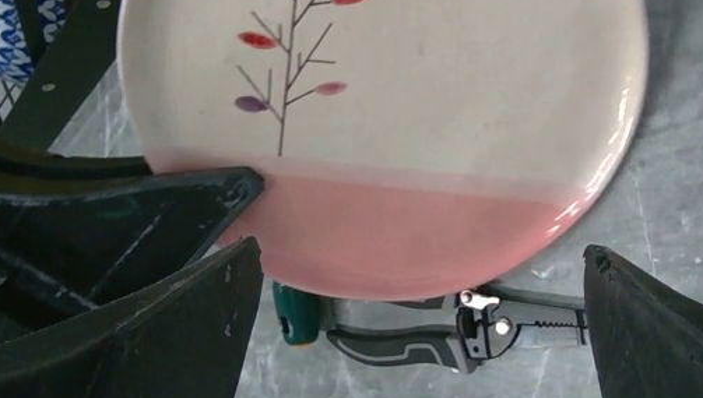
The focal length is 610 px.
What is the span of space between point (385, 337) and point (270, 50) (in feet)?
0.63

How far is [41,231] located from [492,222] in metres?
0.18

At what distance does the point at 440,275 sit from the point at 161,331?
0.670ft

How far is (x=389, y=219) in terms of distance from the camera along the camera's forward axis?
279 mm

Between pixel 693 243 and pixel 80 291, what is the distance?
0.834ft

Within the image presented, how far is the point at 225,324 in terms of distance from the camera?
13.1cm

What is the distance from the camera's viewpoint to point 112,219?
0.26 metres

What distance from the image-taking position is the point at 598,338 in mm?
127

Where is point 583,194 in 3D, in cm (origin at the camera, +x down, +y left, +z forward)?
(-0.2, -10.5, 26.2)

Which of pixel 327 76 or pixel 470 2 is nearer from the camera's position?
pixel 470 2

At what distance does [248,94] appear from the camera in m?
0.25

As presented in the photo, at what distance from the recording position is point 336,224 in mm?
282

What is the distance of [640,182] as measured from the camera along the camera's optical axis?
258mm

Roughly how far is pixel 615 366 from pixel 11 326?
0.22 metres

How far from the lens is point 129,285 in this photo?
266mm

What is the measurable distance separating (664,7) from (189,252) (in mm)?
229

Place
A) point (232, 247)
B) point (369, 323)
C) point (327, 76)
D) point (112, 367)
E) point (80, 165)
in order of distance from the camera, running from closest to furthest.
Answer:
point (112, 367)
point (232, 247)
point (327, 76)
point (80, 165)
point (369, 323)

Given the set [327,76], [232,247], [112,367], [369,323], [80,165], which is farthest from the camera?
[369,323]

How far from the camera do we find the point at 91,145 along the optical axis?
1.822 ft

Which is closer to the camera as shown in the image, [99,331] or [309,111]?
[99,331]

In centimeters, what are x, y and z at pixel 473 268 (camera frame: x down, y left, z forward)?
(3.4, -5.9, 28.9)

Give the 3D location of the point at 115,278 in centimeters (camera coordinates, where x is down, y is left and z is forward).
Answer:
(3.2, 9.5, 26.4)

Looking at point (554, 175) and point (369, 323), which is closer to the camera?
point (554, 175)
